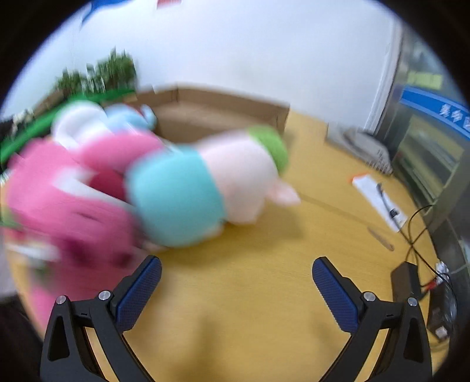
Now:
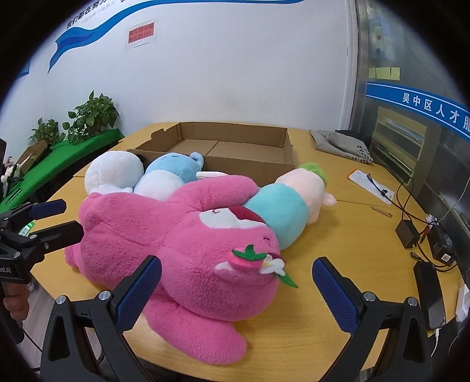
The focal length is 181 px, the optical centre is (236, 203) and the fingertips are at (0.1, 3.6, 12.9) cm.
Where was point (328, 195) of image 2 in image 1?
[285, 187]
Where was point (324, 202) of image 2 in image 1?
[272, 196]
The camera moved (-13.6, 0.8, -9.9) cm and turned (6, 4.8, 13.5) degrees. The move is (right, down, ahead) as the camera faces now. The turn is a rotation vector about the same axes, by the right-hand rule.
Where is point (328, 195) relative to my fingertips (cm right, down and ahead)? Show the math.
Match in image 1: (285, 187)
Lens distortion: too large to triangulate
Depth ≈ 31.9 cm
Right of the camera ≈ 18.0 cm
Down from the camera ≈ -1.5 cm
Offset = (right, down, depth) - fingertips = (18.0, -1.5, 31.9) - (0.1, 3.6, 12.9) = (17.9, -5.1, 19.0) cm
If I closed now, would that point be between the fingertips? no
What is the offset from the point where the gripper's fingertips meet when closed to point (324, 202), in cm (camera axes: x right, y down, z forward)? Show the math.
Match in image 1: (272, 196)
Lens distortion: too large to triangulate
Depth ≈ 31.3 cm
Right of the camera ≈ 16.7 cm
Down from the camera ≈ -0.1 cm
Offset = (right, down, depth) - fingertips = (16.7, -0.1, 31.3) - (0.1, 3.6, 12.9) = (16.6, -3.7, 18.4) cm
If I closed now, would that point be between the fingertips? no
